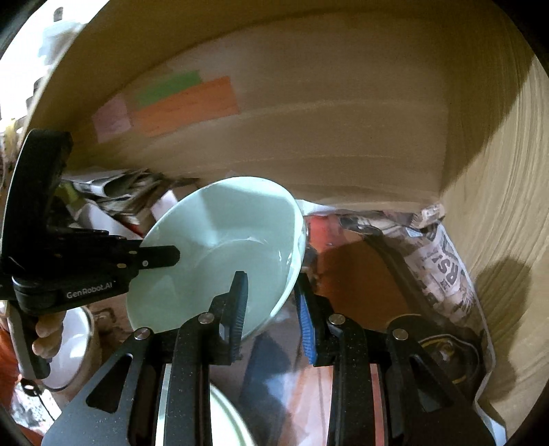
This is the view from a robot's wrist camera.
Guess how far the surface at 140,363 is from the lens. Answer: 5.0cm
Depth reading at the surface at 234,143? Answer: 31.4cm
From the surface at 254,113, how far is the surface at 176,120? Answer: 13.9cm
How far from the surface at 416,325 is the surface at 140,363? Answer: 24.1cm
